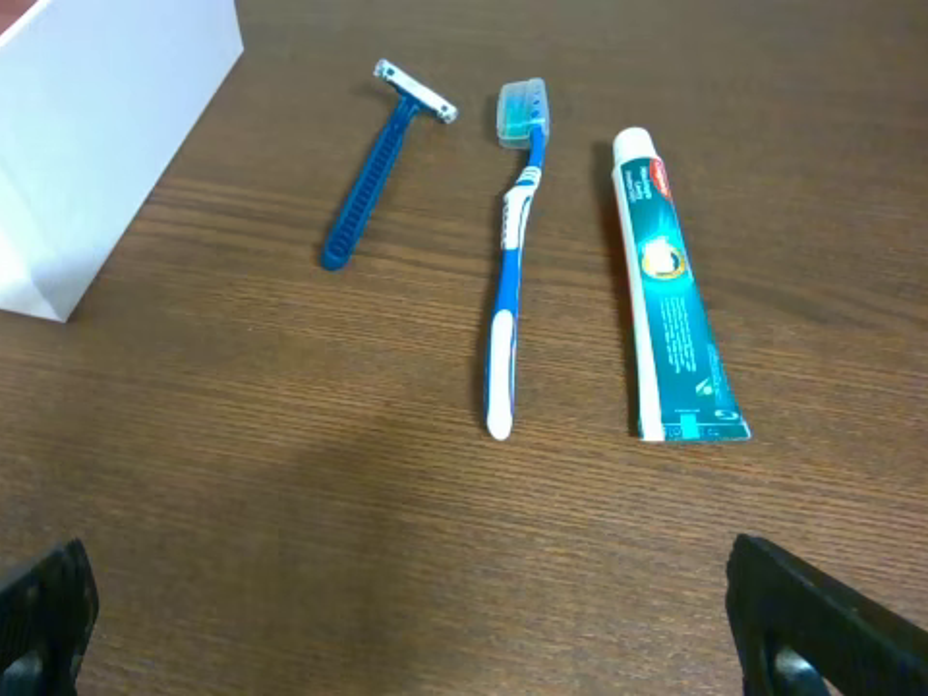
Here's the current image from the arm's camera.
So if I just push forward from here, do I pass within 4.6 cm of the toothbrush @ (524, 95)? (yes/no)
no
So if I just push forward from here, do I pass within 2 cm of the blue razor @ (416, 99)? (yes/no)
no
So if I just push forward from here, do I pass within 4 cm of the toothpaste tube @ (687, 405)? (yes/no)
no
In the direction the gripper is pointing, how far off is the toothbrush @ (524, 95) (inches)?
Roughly 10 in.
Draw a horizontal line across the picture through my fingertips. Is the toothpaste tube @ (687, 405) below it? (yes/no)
No.
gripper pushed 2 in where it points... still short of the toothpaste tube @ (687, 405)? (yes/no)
yes
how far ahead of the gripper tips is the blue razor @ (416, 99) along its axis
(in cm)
That'd be 25 cm.
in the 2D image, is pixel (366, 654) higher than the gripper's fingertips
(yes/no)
No.
